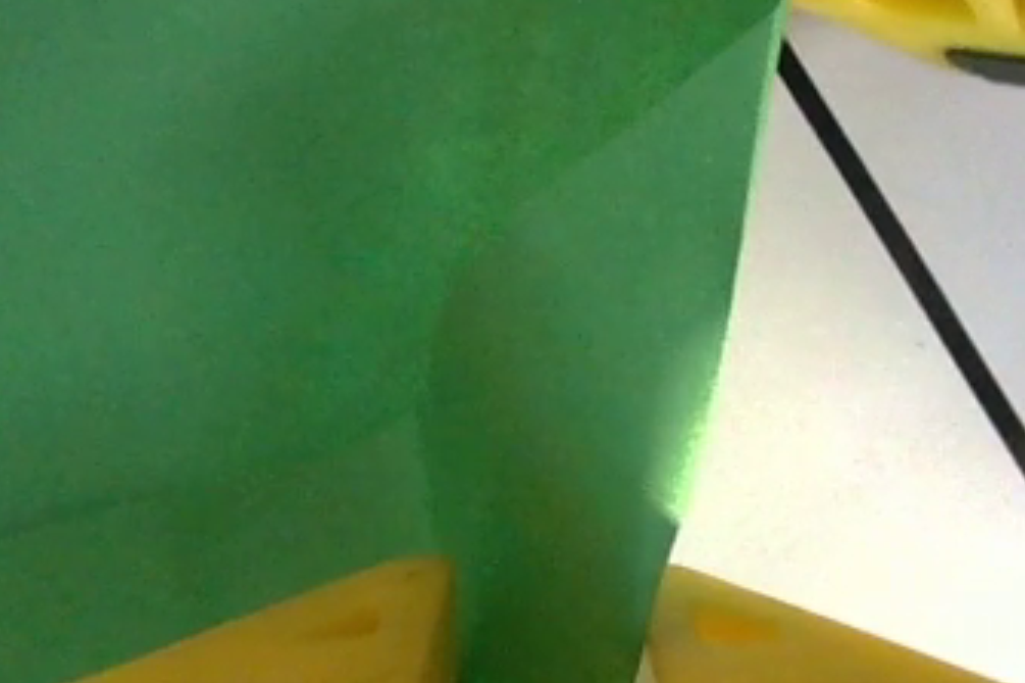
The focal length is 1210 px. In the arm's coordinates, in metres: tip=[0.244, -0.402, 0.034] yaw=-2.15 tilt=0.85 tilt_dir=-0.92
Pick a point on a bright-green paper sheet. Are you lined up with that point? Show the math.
Bright-green paper sheet: pixel (301, 114)
Going straight down, the gripper lands at: (525, 622)
Offset right in the image ≈ -0.017 m
Offset up in the image ≈ 0.048 m
Image right, in the arm's axes = (cos(yaw), sin(yaw)) = (cos(-2.15), sin(-2.15)) = (-0.547, -0.837)
Image up, in the arm's axes = (-sin(yaw), cos(yaw)) = (0.837, -0.547)
Move = offset right * image right + offset up * image up = -0.017 * (-0.547, -0.837) + 0.048 * (0.837, -0.547) = (0.049, -0.012) m
Goal = tip + move = (0.244, -0.402) + (0.049, -0.012) = (0.293, -0.414) m
Distance to move = sqrt(0.049^2 + (-0.012)^2) = 0.050 m
Lined up (within 0.02 m)? 0.050 >= 0.02, so no
